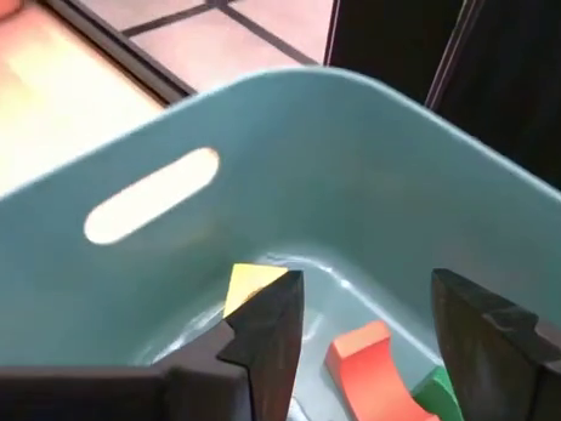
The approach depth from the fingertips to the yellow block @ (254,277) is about 89 millimetres.
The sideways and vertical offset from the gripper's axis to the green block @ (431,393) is 40 millimetres right and 91 millimetres down.
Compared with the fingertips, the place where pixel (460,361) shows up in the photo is lower.
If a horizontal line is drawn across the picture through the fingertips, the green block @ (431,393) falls below it.
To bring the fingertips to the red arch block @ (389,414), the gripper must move 18 millimetres right, 96 millimetres down and 46 millimetres forward.
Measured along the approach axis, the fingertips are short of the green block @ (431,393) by 54 millimetres.
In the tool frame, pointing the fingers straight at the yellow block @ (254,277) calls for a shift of 50 millimetres left and 46 millimetres down.
